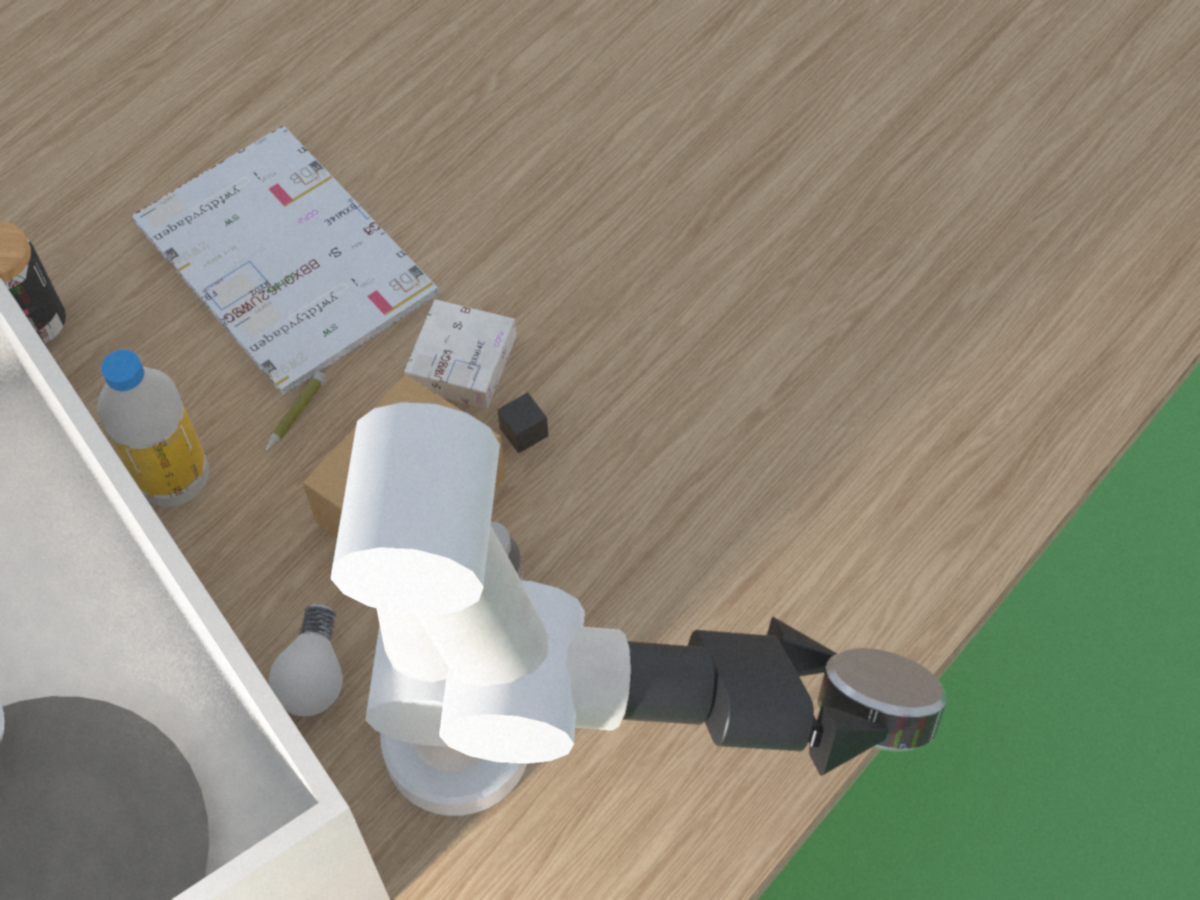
Relative to the camera, the box at pixel (461, 353) sits at a depth of 1.47m.
Going straight from the book at pixel (284, 258) to the block at pixel (523, 422) covers 0.29m.
Relative to the camera, the book at pixel (284, 258) sits at a depth of 1.54m.
Looking at the spot at (233, 315) and the bulb at pixel (308, 666), the one further back is the spot at (233, 315).
